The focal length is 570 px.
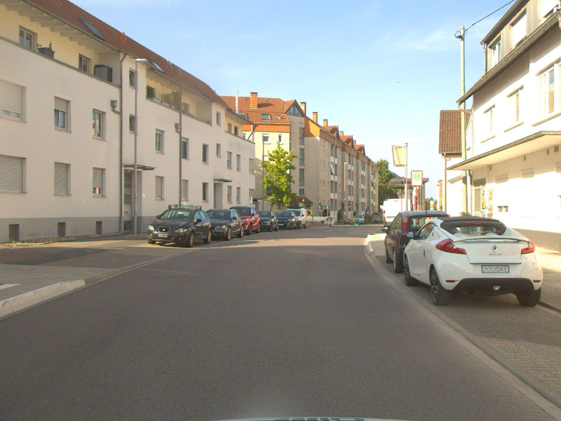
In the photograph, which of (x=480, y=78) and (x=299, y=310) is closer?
(x=299, y=310)

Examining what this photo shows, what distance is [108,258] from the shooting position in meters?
16.6

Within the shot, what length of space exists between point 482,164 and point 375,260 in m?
10.6

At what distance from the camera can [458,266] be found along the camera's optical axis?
28.8 ft

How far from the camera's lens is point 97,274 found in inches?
504

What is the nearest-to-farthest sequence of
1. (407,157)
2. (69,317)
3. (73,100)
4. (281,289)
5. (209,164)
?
(69,317), (281,289), (407,157), (73,100), (209,164)

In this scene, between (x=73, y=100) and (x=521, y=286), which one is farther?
(x=73, y=100)

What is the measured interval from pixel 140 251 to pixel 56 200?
25.8 feet

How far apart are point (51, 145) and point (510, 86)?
19.2m

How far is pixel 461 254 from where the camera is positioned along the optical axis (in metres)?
8.86

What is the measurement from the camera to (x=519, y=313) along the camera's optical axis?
335 inches

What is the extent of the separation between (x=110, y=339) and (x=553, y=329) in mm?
5546

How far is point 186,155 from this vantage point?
39249 millimetres

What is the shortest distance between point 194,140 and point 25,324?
3334 cm

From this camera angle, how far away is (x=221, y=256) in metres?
17.7

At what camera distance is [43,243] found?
70.3ft

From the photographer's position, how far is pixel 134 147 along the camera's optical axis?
31.8 meters

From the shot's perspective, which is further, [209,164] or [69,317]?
[209,164]

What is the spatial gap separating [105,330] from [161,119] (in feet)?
95.9

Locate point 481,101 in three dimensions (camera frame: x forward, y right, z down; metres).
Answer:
(26.25, 9.36, -4.84)

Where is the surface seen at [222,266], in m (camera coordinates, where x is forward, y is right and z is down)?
(14.91, -1.53, 1.39)

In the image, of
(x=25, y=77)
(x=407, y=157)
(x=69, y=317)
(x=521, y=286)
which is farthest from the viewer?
(x=25, y=77)

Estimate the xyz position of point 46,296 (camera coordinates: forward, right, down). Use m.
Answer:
(9.73, -3.99, 1.40)
